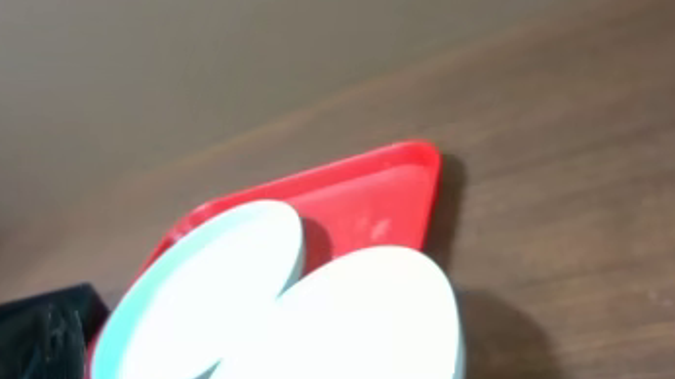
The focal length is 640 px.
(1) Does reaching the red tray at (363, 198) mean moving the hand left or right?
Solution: Left.
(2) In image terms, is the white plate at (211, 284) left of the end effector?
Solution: Yes.
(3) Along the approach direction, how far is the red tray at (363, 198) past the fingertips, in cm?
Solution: 34.4 centimeters.
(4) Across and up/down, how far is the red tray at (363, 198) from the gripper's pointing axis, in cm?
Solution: 2.0 centimeters left, 20.5 centimeters down.
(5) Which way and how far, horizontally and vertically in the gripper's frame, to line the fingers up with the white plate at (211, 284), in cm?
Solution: 14.1 centimeters left, 27.2 centimeters down.
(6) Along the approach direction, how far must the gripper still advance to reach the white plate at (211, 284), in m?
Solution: 0.323 meters.
